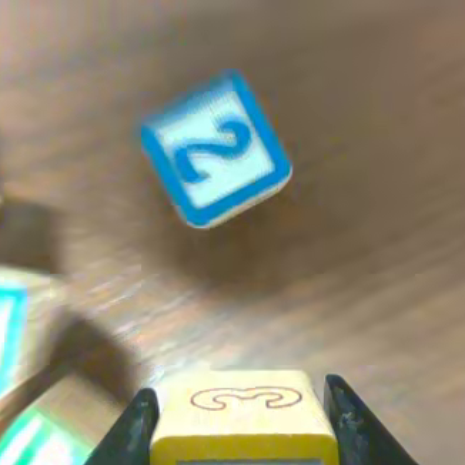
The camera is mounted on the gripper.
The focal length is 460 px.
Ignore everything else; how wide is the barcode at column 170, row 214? I can't see the barcode here.
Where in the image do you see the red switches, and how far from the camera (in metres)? No red switches in view, so I can't say.
